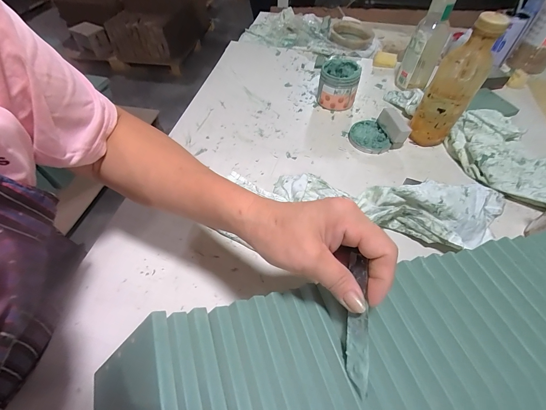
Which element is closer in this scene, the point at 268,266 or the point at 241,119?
the point at 268,266

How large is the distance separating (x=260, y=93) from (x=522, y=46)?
718 mm

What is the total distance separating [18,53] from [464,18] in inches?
43.26

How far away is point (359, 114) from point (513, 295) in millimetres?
453

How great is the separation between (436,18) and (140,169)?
670 millimetres

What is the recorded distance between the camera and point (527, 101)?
0.624 m

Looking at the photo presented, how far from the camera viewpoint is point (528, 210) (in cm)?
44.4

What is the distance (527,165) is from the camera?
0.462m

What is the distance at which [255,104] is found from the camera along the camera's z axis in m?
0.621

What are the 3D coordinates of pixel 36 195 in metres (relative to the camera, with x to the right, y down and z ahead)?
(-0.179, -0.007, 0.211)

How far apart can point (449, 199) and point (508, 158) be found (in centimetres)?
18.6

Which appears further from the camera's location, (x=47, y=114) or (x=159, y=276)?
(x=159, y=276)

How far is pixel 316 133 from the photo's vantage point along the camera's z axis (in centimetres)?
55.7

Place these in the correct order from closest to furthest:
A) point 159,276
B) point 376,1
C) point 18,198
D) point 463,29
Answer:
1. point 18,198
2. point 159,276
3. point 463,29
4. point 376,1

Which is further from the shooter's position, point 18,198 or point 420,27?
point 420,27

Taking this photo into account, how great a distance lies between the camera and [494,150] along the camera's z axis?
1.541ft

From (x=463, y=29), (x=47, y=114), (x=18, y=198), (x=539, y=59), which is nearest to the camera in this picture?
(x=18, y=198)

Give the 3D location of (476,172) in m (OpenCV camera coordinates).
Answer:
(0.352, -0.056, 0.481)

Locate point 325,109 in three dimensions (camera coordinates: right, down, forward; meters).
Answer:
(0.115, -0.210, 0.611)

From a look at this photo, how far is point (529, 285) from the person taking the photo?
25.0cm

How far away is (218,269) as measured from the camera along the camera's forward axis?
384mm

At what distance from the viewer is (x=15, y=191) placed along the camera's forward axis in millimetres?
190

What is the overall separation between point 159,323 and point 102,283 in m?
0.190
